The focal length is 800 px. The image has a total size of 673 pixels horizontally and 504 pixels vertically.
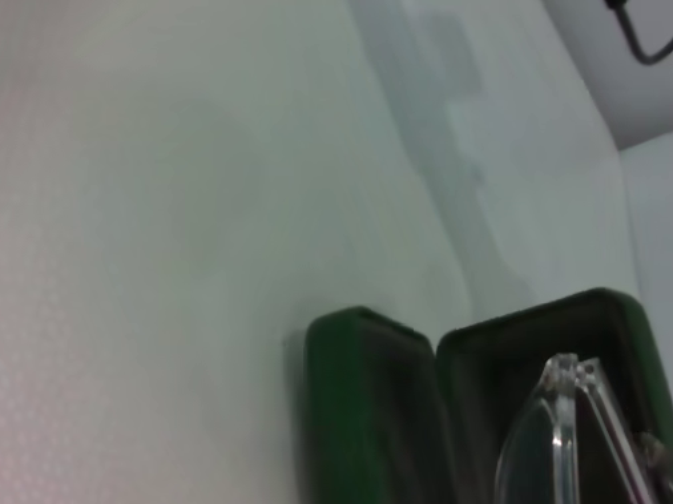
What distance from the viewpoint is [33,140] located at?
17.7cm

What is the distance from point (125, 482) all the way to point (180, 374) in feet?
0.097

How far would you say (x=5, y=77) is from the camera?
0.176 metres

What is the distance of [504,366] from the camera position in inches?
9.51

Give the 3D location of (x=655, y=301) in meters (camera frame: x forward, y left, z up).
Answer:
(0.583, -0.229, -0.035)

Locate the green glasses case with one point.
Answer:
(361, 438)

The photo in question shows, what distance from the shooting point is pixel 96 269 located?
0.595 ft

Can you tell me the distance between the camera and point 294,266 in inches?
9.66

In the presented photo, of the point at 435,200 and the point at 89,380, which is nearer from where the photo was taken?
the point at 89,380

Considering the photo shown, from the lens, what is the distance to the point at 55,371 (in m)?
0.165

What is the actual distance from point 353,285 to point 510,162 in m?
0.199

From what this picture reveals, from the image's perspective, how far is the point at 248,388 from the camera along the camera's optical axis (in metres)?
0.212

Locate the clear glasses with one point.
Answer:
[565, 466]

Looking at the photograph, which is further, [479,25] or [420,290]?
[479,25]

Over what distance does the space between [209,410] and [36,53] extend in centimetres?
9.3

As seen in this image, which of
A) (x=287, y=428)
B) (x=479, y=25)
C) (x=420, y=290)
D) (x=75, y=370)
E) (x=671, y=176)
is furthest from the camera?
(x=671, y=176)

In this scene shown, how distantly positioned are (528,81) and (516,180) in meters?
0.109

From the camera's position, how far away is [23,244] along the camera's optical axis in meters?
0.167

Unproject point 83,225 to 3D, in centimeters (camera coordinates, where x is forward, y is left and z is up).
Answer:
(18.2, 5.7, 0.6)
